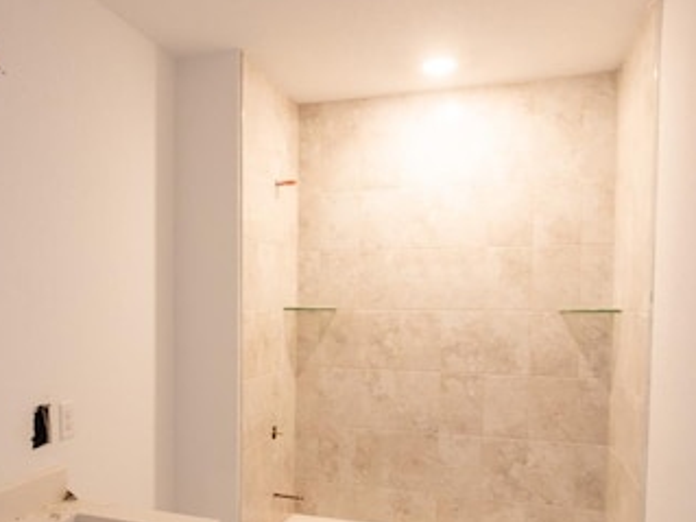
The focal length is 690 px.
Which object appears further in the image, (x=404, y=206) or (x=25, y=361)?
(x=404, y=206)

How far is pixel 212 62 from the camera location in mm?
2861

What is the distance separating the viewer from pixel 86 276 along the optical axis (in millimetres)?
2172

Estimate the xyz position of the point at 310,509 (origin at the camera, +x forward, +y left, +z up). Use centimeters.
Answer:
(349, 20, -130)

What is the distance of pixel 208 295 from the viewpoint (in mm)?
2796

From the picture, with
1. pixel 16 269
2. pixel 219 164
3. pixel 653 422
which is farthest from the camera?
pixel 219 164

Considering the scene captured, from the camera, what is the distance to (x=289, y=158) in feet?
11.5

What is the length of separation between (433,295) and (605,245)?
29.8 inches

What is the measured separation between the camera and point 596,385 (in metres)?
3.28

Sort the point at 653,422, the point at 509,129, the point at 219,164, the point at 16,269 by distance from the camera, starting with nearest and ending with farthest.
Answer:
the point at 16,269, the point at 653,422, the point at 219,164, the point at 509,129

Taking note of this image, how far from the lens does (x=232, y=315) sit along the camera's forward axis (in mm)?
2780

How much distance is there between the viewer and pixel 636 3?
2.62 m

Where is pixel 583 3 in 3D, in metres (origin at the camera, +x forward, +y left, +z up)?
(2.59, -0.75, 0.84)

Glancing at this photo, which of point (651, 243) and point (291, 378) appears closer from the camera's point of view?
point (651, 243)

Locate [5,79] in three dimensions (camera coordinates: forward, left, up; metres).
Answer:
(1.82, 0.95, 0.51)

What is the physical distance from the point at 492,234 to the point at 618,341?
719mm

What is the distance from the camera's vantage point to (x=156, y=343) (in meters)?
2.65

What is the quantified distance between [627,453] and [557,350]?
665 millimetres

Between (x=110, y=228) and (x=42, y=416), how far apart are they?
2.41 feet

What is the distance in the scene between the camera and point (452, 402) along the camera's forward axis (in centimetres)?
341

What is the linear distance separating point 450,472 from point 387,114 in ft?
5.81

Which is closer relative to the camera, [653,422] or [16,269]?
[16,269]

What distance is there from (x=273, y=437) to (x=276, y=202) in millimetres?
1127
